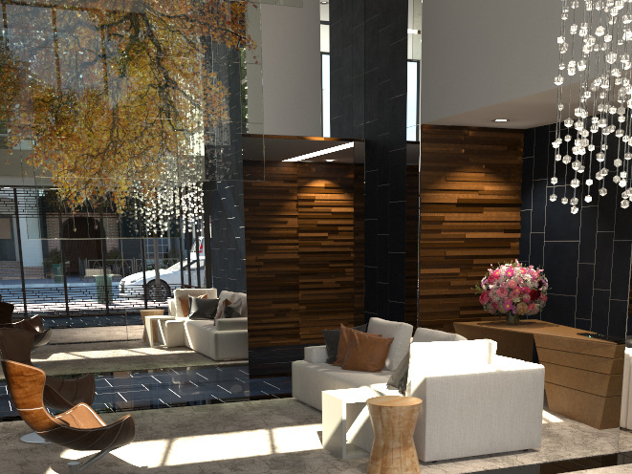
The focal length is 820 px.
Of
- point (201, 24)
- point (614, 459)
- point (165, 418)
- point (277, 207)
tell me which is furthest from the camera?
point (277, 207)

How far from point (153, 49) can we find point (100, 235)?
1.83 metres

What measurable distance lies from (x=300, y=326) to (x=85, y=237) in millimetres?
5492

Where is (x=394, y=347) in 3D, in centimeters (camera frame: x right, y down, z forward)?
(72, 101, 758)

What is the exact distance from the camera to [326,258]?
43.7 ft

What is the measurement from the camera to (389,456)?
550 cm

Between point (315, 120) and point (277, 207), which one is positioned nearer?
point (315, 120)

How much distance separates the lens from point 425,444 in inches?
227

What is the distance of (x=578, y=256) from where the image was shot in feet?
28.2

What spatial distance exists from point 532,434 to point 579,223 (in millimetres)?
3154

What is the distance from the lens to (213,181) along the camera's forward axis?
9656 mm

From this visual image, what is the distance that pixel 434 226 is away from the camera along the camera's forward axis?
30.0 feet

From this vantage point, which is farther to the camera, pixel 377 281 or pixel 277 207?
pixel 277 207

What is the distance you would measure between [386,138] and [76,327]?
4.07 meters

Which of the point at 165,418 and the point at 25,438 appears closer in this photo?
the point at 25,438

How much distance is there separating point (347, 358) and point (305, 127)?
133 inches

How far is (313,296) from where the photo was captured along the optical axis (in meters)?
13.2

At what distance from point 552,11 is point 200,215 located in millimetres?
4311

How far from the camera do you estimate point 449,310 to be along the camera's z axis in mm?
9220

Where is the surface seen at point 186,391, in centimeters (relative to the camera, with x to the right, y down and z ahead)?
(-143, 168, 901)

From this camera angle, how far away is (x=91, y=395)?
22.6ft

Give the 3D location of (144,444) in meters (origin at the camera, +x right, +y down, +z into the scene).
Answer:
(-1.39, 1.66, 6.52)

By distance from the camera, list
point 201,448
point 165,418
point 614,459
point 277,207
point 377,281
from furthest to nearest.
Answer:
point 277,207
point 377,281
point 165,418
point 201,448
point 614,459
